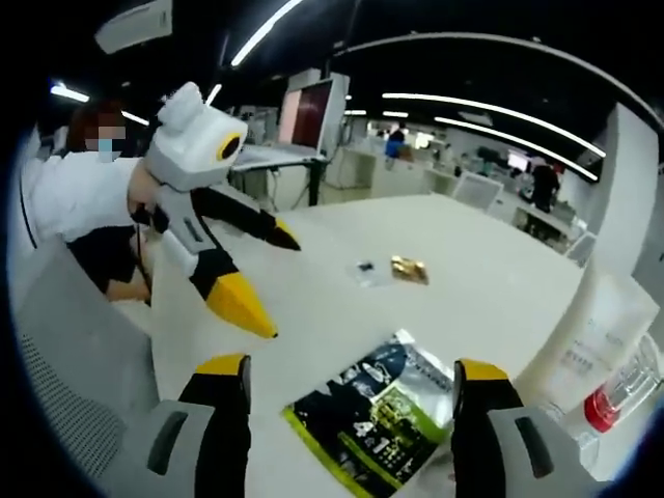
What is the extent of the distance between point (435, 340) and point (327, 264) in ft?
0.674

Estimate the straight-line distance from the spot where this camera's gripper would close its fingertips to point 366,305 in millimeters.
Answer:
157

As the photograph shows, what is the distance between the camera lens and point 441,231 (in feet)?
1.825

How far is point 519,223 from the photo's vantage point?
82.12 inches

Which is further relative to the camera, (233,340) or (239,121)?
(233,340)

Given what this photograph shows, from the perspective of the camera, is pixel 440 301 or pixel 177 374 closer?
pixel 177 374

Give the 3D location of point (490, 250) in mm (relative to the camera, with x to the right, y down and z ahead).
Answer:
(393, -22, 504)

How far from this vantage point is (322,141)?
0.549 m

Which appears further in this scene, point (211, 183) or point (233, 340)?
point (233, 340)

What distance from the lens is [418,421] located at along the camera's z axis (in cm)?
14.6

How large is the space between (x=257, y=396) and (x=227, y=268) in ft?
0.408

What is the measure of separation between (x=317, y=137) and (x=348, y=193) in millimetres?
2859

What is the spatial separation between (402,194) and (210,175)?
2.669 metres

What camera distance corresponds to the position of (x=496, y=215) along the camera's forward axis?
1.826m

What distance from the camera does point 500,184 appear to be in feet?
4.613

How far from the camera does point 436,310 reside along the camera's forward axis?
28.7cm

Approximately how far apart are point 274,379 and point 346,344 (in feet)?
0.281

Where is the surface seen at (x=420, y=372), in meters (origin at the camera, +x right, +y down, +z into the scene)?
(0.077, 0.117, 0.194)

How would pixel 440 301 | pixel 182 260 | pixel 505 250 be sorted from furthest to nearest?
1. pixel 505 250
2. pixel 440 301
3. pixel 182 260

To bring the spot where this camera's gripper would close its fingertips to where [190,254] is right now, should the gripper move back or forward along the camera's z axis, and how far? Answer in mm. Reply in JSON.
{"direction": "back", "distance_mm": 20}

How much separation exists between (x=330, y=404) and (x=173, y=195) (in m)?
0.213

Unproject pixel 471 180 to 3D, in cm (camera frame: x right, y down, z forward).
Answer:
(96.8, -60.5, 141.2)

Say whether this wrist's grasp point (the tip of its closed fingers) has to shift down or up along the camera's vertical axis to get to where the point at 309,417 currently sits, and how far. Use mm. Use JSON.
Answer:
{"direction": "down", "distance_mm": 79}

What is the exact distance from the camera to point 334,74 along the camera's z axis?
124.43 inches

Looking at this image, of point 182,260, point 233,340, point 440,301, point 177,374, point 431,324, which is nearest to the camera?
point 182,260

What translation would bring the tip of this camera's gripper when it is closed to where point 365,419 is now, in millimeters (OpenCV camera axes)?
(6, 81, 21)

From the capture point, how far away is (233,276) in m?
0.121
